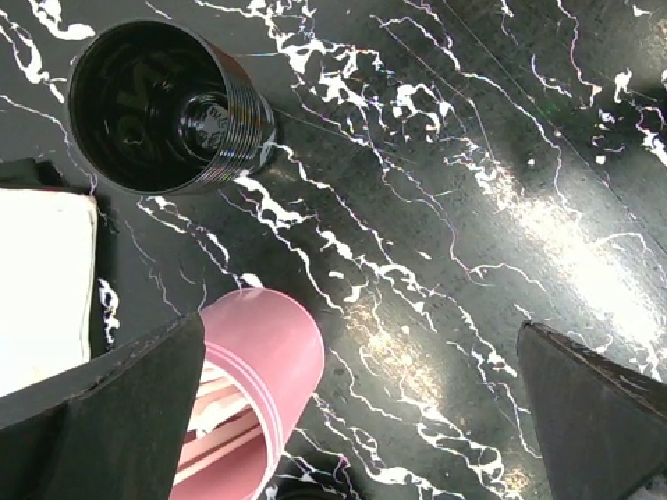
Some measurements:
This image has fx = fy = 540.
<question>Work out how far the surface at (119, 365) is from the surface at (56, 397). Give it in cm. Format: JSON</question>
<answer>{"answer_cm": 1.7}</answer>
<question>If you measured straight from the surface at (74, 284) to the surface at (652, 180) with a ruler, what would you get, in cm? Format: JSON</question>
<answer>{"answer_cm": 43.8}</answer>
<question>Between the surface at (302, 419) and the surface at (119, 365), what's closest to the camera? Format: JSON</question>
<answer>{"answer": "surface at (119, 365)"}</answer>
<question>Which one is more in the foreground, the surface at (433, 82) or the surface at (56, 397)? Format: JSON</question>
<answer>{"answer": "surface at (56, 397)"}</answer>
